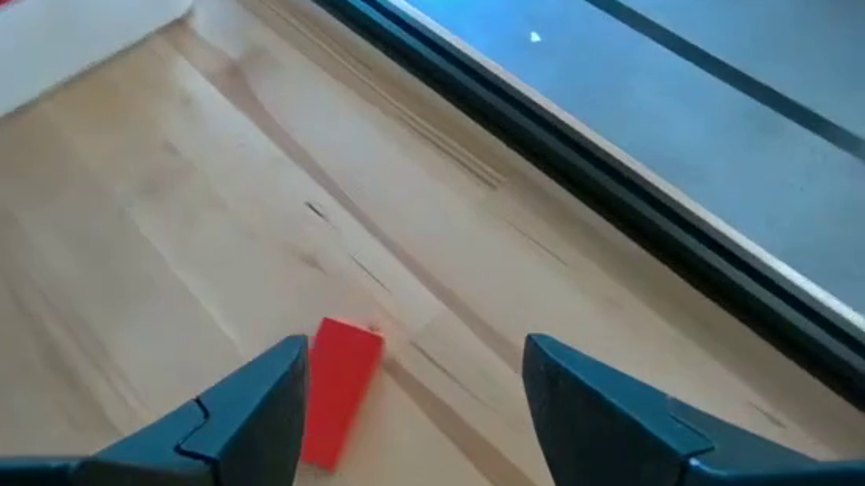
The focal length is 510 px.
### How far should the fingers shift up or down, in the wrist frame, to be in line with the red block at <344, 355>? No need to be exact.
down 6 centimeters

### how much further does the gripper need to advance to be level with the red block at <344, 355>
No need to be exact.
about 10 centimeters

